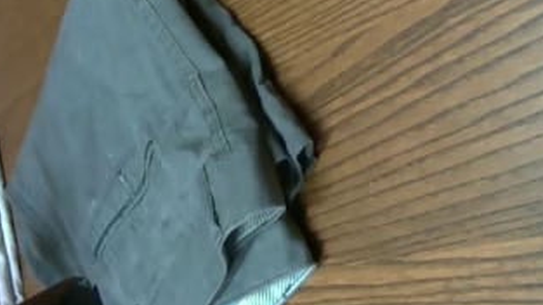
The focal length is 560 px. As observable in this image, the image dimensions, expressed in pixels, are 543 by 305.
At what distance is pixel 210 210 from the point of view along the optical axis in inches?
14.13

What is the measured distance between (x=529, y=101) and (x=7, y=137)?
539 mm

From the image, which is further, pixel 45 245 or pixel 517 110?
pixel 45 245

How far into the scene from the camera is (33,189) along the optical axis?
570 millimetres

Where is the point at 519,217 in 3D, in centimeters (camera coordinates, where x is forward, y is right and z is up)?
(24.3, 11.2, -3.0)

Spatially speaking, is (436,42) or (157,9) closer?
(436,42)

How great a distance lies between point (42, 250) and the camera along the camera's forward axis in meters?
0.57

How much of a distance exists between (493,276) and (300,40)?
164 mm

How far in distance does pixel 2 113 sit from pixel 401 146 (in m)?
0.48

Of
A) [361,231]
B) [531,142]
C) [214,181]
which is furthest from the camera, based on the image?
[214,181]

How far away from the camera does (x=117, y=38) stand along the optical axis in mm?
418

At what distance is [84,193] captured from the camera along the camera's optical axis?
50.2 cm

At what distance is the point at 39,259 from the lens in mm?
575

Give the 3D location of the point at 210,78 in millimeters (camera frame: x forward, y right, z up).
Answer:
(350, -35, 45)

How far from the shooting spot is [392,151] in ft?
0.94

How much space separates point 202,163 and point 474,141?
17.3 cm

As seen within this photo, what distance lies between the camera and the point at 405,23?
0.27 metres

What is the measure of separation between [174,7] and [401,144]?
0.590 ft

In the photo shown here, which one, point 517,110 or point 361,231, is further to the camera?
point 361,231

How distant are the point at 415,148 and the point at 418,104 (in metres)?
0.02

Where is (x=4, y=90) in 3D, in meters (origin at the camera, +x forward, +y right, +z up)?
(0.613, -0.265, 0.064)

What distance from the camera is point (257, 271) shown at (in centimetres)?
34.6

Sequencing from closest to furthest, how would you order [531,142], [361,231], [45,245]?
1. [531,142]
2. [361,231]
3. [45,245]
